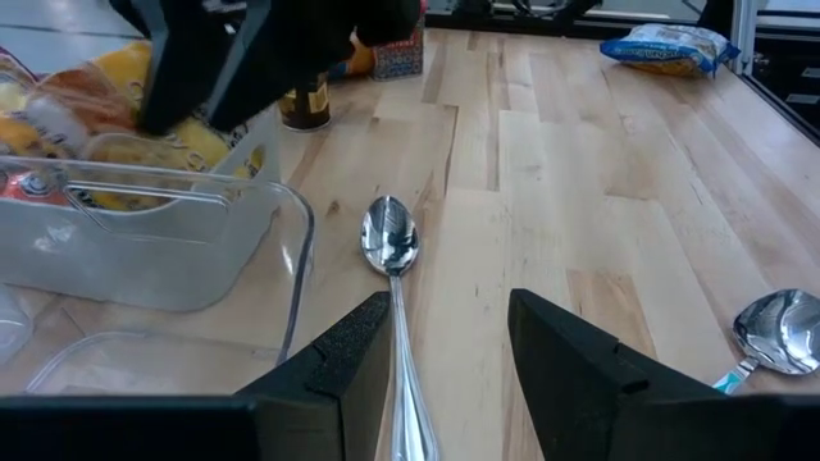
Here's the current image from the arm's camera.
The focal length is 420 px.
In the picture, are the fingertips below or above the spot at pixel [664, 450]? Above
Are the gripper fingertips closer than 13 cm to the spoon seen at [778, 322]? No
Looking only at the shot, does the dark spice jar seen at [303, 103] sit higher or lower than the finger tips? Higher
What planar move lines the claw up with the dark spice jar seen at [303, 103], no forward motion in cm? Left: 11.6 cm; up: 3.9 cm
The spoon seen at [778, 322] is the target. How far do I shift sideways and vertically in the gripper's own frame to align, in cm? Right: 19.1 cm; down: 6.8 cm
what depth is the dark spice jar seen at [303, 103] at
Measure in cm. 39.3 cm
